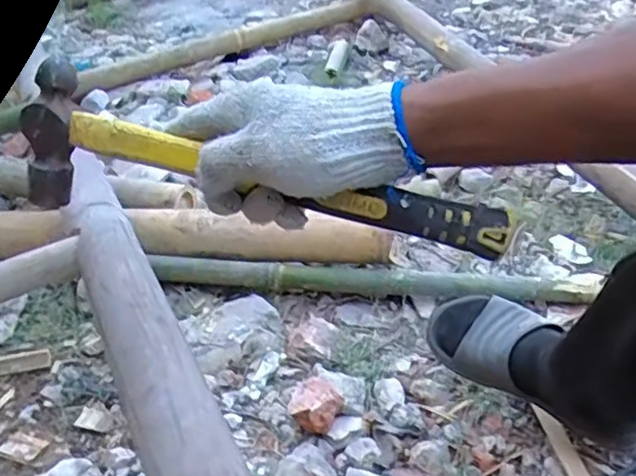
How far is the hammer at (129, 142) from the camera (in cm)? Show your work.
Edges: (34, 82), (508, 248)
Real size across the line of sight ≈ 31.3 cm
Size in pixels = √((508 − 34)² + (248 − 82)²) = 502 px
Focal length ≈ 620 px
Distance = focal length × real size / size in pixels = 620 × 31.3 / 502 = 38.7 cm
